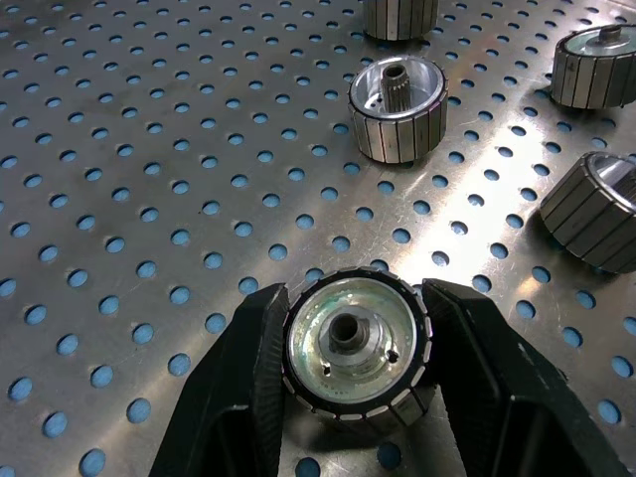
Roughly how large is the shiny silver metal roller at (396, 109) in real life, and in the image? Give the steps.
Physical size ≈ 3.7 cm
Endpoints: (350, 109), (446, 109)
Size in the image = 446 - 350 = 96 px
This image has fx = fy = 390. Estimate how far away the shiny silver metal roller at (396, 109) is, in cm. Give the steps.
Distance from the camera = focal length × physical size / size in the image = 390 × 3.7 / 96 = 15.0 cm
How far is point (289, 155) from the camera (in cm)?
16.4
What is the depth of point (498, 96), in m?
0.19
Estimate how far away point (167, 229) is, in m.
0.14
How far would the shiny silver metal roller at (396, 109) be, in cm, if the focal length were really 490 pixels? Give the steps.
Distance from the camera = focal length × physical size / size in the image = 490 × 3.7 / 96 = 18.9 cm
